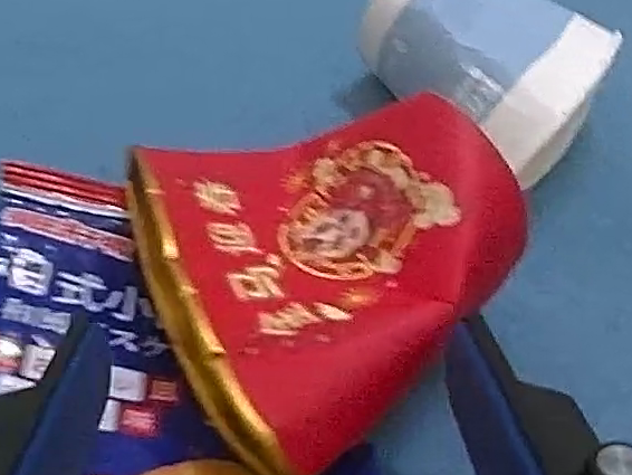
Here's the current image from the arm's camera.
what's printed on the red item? gold characters and a cartoon figure
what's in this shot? A crumpled red item with a gold edge sits between dark gripper fingers on a blue surface, with a blue printed package and a white and light blue object nearby.
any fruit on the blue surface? No, there's no fruit in view.
In this image, is the crushed red paper cup at (333, 269) narrower than 15 centimeters? Yes or no? Yes
